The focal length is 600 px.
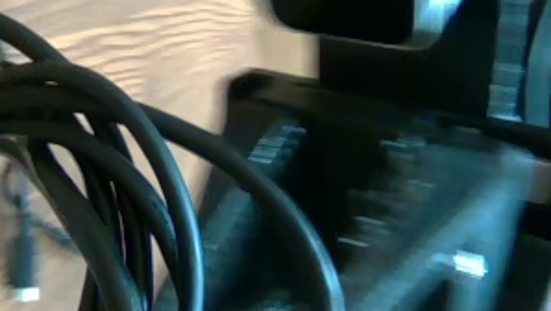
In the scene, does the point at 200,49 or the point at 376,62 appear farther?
the point at 200,49

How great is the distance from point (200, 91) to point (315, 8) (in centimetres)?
47.2

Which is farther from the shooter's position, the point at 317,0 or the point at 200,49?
the point at 200,49

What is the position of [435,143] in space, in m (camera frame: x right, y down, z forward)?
(0.036, -0.002, 0.147)

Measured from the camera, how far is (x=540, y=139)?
15.6cm

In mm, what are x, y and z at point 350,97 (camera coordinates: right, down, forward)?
(20, -16, 173)

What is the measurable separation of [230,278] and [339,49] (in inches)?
2.93

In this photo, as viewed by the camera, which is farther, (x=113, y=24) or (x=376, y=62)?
(x=113, y=24)

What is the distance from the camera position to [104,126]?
10.2 centimetres

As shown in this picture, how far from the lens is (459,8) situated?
5.97 inches

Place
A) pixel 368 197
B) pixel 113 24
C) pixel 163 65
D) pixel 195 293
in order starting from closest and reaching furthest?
pixel 195 293 < pixel 368 197 < pixel 113 24 < pixel 163 65

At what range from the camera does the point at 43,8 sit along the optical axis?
32.2cm

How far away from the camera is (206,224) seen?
13.7 centimetres

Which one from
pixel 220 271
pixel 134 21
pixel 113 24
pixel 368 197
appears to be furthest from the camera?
pixel 134 21

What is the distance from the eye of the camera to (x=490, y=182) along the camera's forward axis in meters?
0.137

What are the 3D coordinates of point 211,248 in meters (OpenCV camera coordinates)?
(-0.015, 0.021, 0.134)

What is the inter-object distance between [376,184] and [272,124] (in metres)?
0.030

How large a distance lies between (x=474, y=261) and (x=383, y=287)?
0.029 metres

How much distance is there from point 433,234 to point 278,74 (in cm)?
7.8

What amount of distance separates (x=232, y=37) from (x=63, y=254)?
0.521m

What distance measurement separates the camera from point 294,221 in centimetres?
11.4

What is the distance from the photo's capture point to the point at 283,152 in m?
0.160

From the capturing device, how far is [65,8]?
1.140 ft
